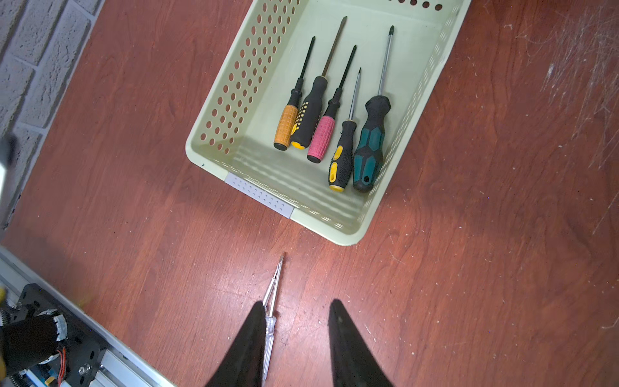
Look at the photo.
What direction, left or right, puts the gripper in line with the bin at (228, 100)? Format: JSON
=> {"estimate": "left"}
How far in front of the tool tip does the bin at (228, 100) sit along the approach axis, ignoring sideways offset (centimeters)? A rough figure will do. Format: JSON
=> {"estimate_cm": 22}
